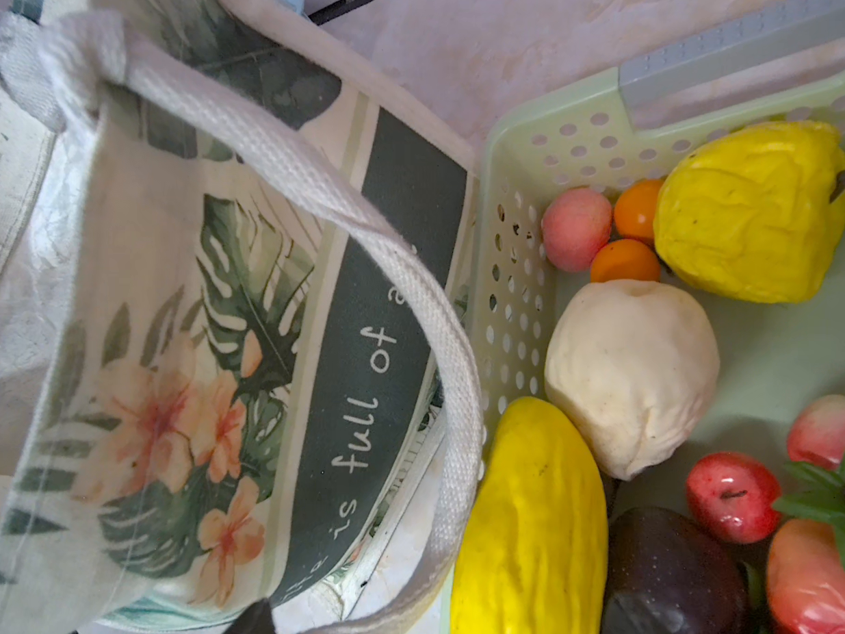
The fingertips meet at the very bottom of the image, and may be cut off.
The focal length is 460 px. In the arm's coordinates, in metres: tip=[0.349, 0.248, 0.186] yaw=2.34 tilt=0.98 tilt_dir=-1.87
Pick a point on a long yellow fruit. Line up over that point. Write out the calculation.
Long yellow fruit: at (527, 587)
Spot straight below the gripper: (573, 584)
Offset right in the picture ≈ -0.013 m
Offset up in the picture ≈ 0.000 m
Picture right, in the arm's axes = (cos(yaw), sin(yaw)) = (cos(2.34), sin(2.34)) = (-0.696, 0.718)
Picture up, in the arm's axes = (-sin(yaw), cos(yaw)) = (-0.718, -0.696)
Move = offset right * picture right + offset up * picture up = -0.013 * (-0.696, 0.718) + 0.000 * (-0.718, -0.696) = (0.009, -0.009) m
Target = tip + move = (0.349, 0.248) + (0.009, -0.009) = (0.358, 0.239) m
Distance to move = sqrt(0.009^2 + (-0.009)^2) = 0.013 m
Already lined up (within 0.02 m)? 0.013 < 0.02, so yes
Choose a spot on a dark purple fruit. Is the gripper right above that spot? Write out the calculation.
Dark purple fruit: at (676, 580)
Spot straight below the gripper: (573, 584)
Offset right in the picture ≈ 0.028 m
Offset up in the picture ≈ 0.001 m
Picture right, in the arm's axes = (cos(yaw), sin(yaw)) = (cos(2.34), sin(2.34)) = (-0.696, 0.718)
Picture up, in the arm's axes = (-sin(yaw), cos(yaw)) = (-0.718, -0.696)
Move = offset right * picture right + offset up * picture up = 0.028 * (-0.696, 0.718) + 0.001 * (-0.718, -0.696) = (-0.020, 0.019) m
Target = tip + move = (0.349, 0.248) + (-0.020, 0.019) = (0.329, 0.267) m
Distance to move = sqrt((-0.020)^2 + 0.019^2) = 0.028 m
Lined up (within 0.02 m)? 0.028 >= 0.02, so no
